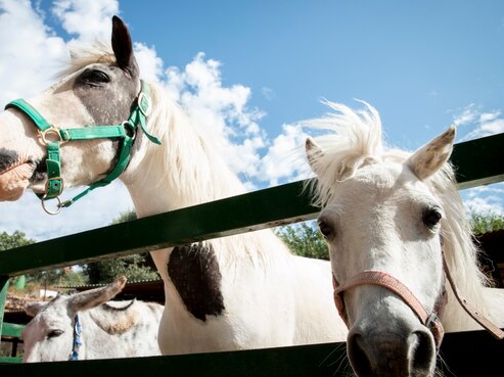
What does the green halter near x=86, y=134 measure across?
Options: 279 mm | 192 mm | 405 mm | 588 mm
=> 279 mm
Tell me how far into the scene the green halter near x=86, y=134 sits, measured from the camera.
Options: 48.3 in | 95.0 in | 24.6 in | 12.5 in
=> 48.3 in
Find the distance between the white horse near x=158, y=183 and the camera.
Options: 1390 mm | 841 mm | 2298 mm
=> 1390 mm
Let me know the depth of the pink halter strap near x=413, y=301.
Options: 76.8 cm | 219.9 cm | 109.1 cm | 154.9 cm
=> 76.8 cm
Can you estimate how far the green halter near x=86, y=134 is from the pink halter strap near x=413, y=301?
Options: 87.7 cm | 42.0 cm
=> 87.7 cm
